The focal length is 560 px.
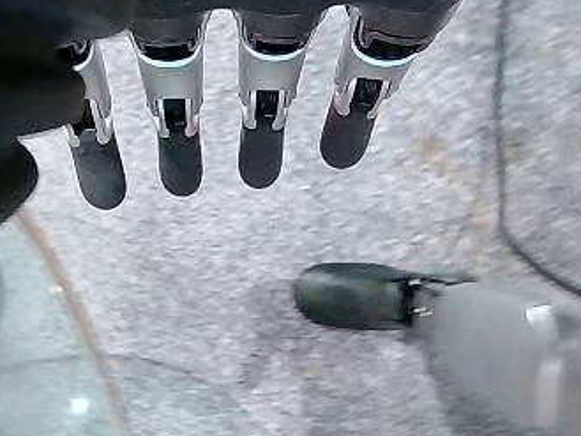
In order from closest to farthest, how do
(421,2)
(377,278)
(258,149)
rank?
1. (421,2)
2. (258,149)
3. (377,278)

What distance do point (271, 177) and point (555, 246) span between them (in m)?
0.53

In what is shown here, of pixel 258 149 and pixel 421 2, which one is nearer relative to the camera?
pixel 421 2

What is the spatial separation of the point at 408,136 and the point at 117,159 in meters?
0.53

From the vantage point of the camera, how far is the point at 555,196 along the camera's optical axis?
64.5 cm

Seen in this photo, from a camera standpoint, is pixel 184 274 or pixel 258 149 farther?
pixel 184 274

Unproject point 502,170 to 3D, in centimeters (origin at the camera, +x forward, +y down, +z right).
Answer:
(64.6, -4.6, 22.0)

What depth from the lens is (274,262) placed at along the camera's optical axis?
0.62 m

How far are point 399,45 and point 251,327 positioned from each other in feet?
1.67

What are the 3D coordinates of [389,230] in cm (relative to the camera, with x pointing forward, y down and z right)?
(63.4, 1.6, 10.5)

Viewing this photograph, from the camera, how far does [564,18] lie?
0.67 meters

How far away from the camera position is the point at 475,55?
66.0 centimetres

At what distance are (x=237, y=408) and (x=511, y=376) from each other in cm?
35.9

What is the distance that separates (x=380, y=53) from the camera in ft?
0.44

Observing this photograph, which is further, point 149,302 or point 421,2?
point 149,302

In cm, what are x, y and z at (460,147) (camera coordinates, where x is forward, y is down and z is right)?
(64.7, -7.1, 17.7)

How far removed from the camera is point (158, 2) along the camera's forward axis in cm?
8.6

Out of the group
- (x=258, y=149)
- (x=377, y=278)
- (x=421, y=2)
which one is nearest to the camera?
(x=421, y=2)

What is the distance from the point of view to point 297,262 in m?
0.62

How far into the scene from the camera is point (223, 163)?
2.067 feet

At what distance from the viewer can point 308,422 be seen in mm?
604

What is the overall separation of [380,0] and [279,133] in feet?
0.30

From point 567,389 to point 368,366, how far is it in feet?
1.24
